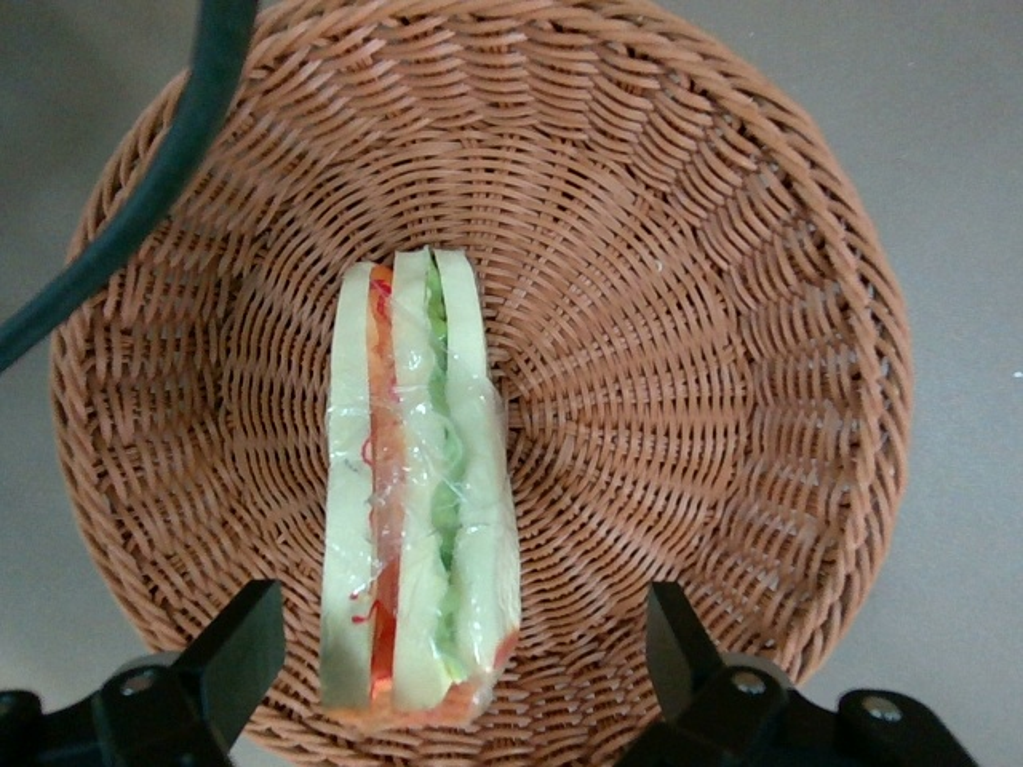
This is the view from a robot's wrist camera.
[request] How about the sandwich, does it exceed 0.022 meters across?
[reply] yes
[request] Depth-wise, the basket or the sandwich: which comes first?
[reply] the sandwich
